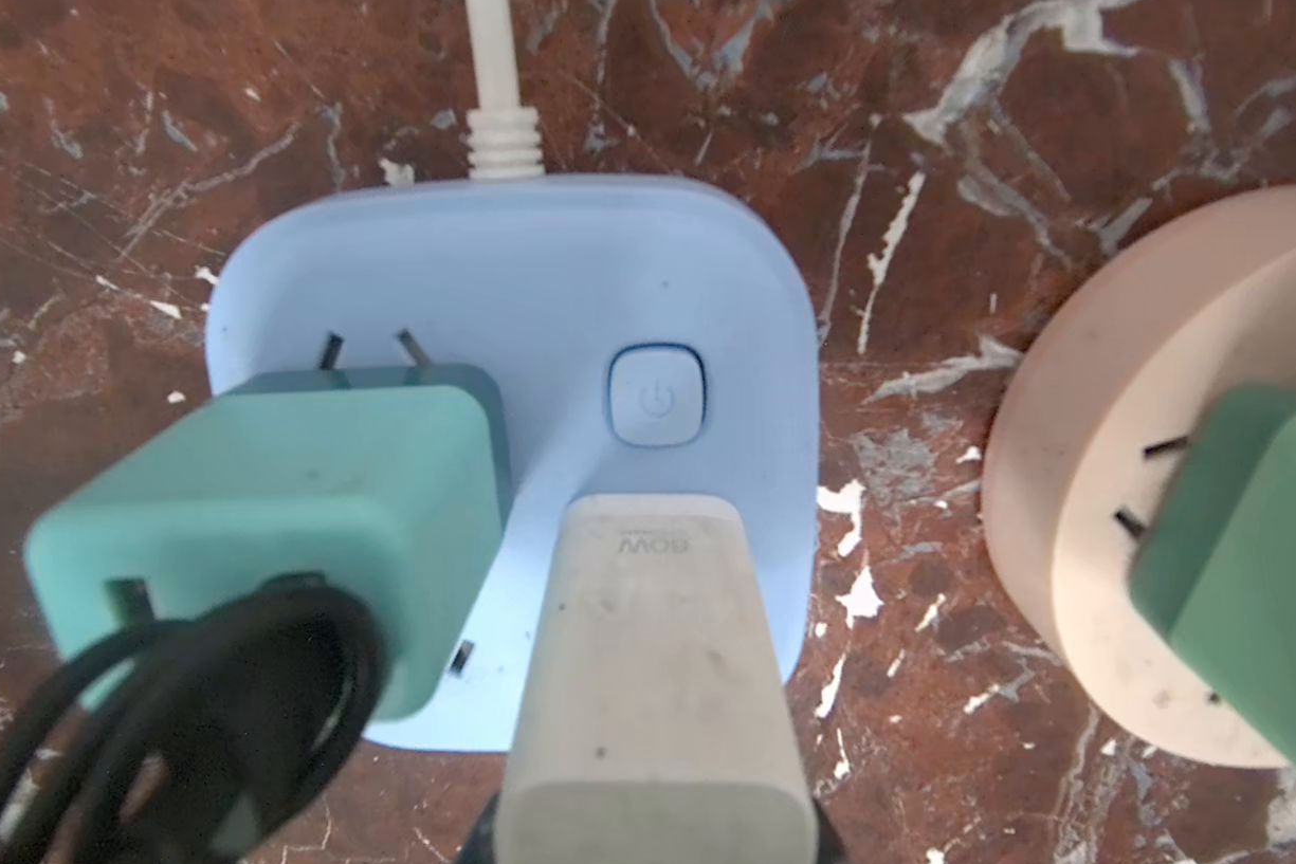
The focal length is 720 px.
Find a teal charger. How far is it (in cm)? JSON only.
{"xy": [280, 524], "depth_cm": 7.1}
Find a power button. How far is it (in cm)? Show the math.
Position in the image: (656, 409)
Edge pixels: (656, 346), (656, 446)
Size in pixels = 446 - 346 = 100 px
True size ≈ 1.5 cm
Distance = focal length × true size / size in pixels = 720 × 1.5 / 100 = 10.8 cm
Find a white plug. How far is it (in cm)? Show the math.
Position in the image: (659, 711)
Edge pixels: (506, 769), (803, 769)
Size in pixels = 803 - 506 = 297 px
True size ≈ 2.8 cm
Distance = focal length × true size / size in pixels = 720 × 2.8 / 297 = 6.8 cm
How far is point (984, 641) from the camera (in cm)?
16.6
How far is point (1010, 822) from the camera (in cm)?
18.5
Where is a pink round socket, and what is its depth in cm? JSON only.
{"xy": [1103, 457], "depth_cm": 11.9}
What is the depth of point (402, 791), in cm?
18.2
